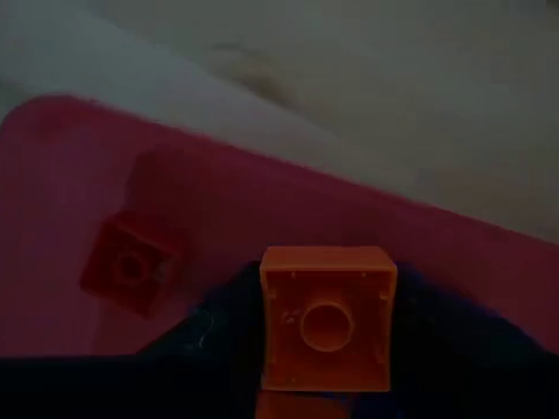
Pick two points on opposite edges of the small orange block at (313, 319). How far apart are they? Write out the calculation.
Physical span ≈ 3.0 cm
Opposite edges: (266, 319), (390, 319)
Span in pixels = 390 - 266 = 124 px
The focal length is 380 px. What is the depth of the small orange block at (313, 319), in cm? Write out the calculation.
Depth = focal length × physical span / span in pixels = 380 × 3.0 / 124 = 9.2 cm
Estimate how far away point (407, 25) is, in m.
0.154
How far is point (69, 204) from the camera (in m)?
0.169
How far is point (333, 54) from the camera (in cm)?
15.6
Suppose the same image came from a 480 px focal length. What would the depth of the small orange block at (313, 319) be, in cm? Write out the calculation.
Depth = focal length × physical span / span in pixels = 480 × 3.0 / 124 = 11.6 cm
